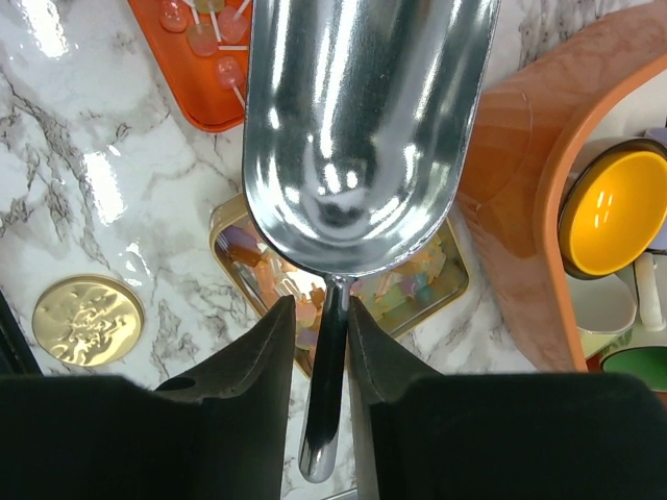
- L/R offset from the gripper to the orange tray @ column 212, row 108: left by 3.5 inches
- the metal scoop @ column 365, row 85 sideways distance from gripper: right by 0.5 inches
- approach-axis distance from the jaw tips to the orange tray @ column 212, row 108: 8.2 inches
